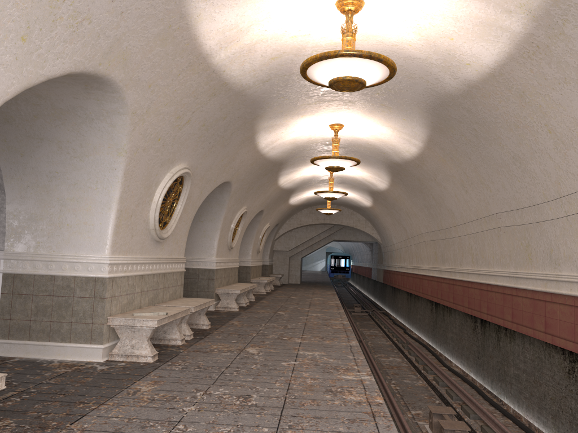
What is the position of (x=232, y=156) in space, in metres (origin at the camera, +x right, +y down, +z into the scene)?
(-1.05, -1.13, 9.40)

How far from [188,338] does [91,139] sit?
341 centimetres

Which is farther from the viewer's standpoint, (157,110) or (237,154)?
(237,154)

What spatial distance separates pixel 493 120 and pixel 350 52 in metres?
2.88

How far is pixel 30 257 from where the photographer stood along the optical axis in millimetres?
5970

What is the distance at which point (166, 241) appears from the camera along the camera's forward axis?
801 centimetres

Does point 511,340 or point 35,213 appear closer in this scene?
point 35,213

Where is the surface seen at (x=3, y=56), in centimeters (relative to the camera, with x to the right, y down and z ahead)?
(-191, -107, 335)

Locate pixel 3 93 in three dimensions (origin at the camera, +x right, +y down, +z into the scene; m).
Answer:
(-2.00, -0.87, 3.51)

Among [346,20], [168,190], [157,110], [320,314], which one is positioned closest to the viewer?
[346,20]

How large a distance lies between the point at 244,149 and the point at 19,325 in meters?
5.02

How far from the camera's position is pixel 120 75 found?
4.68 metres

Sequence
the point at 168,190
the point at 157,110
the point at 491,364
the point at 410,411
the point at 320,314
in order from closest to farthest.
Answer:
the point at 157,110, the point at 168,190, the point at 410,411, the point at 491,364, the point at 320,314

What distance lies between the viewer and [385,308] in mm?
24244

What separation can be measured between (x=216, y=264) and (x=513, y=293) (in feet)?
21.8

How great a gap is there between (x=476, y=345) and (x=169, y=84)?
26.2ft

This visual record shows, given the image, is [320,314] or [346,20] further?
[320,314]

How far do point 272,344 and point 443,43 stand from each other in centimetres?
472

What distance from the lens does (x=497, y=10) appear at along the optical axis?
15.5 ft

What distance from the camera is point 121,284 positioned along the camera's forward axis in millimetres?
6316

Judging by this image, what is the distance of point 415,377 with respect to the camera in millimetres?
10736

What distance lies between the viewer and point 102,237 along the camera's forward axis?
5.94 metres

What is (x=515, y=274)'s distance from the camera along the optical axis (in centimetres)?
792
